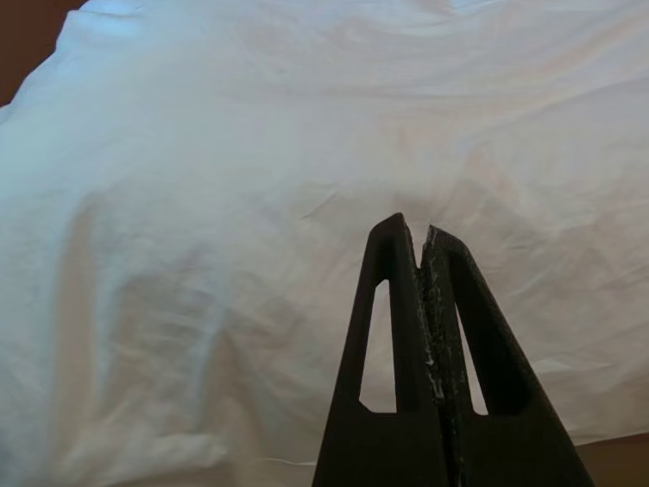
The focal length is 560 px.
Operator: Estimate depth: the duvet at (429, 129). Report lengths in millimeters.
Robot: 385 millimeters
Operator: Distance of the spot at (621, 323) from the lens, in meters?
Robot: 0.345 meters
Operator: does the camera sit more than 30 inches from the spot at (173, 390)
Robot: No
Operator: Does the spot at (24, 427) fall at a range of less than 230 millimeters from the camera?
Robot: No
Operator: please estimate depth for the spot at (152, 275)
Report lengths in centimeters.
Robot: 37.6 centimeters
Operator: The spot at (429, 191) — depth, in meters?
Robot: 0.352 meters
